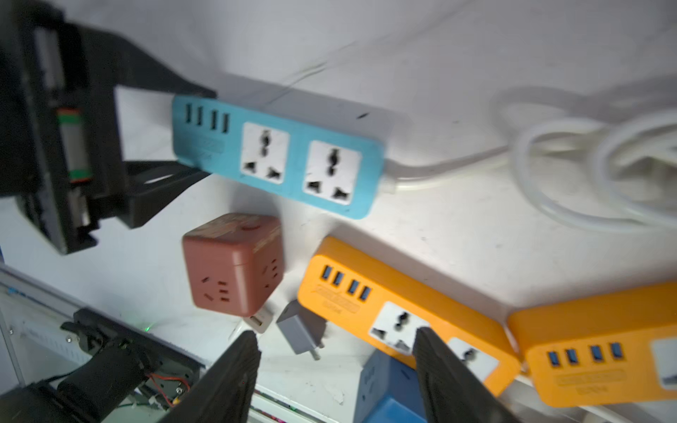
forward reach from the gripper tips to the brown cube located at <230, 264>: 2.6 inches
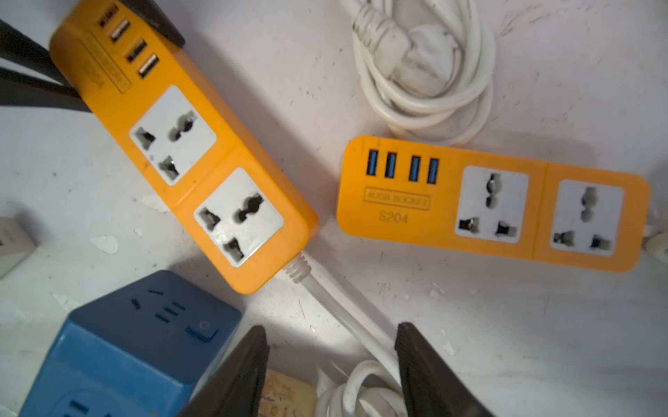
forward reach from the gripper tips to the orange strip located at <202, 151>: 2.1 inches
